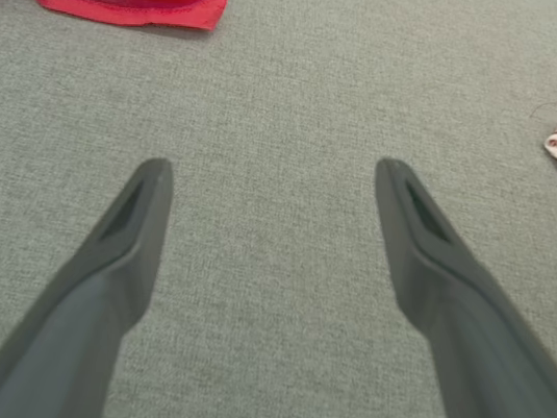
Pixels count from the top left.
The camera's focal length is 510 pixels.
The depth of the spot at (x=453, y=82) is 12 inches.
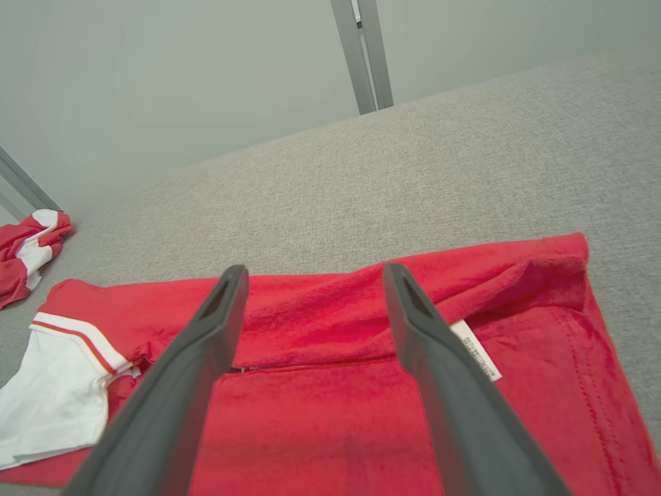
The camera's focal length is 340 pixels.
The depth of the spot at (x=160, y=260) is 13 inches.
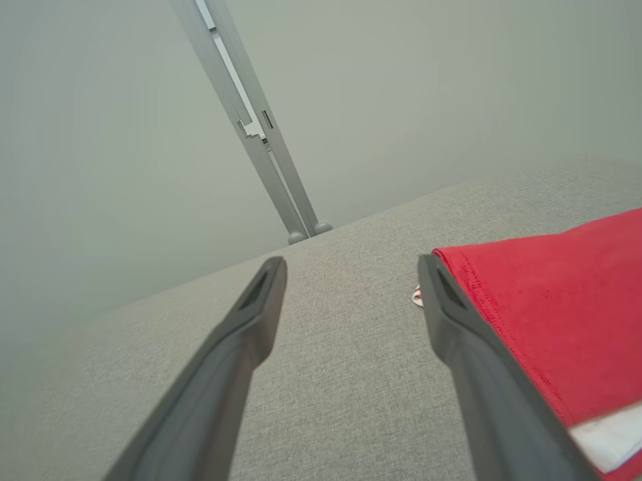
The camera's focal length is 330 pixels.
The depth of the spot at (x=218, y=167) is 27 inches.
